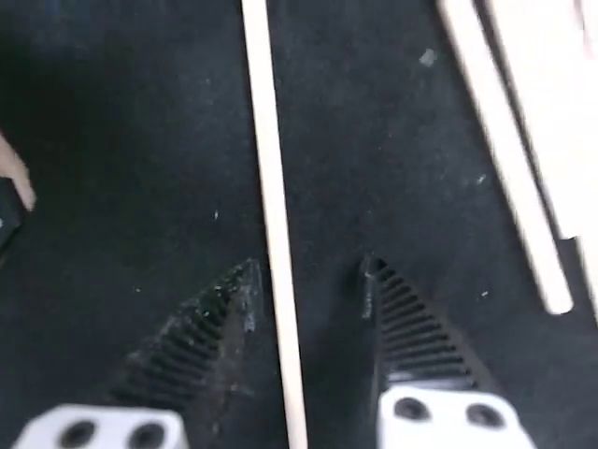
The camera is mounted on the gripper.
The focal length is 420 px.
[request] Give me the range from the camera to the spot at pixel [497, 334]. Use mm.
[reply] Roughly 130 mm
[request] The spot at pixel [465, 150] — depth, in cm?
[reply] Roughly 12.0 cm
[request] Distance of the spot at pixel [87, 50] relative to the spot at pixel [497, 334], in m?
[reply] Roughly 0.142 m
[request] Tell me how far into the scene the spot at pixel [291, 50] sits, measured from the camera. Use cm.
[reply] Roughly 11.4 cm
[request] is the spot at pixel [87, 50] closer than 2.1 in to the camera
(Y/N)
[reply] N
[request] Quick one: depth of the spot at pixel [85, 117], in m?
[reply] Roughly 0.115 m
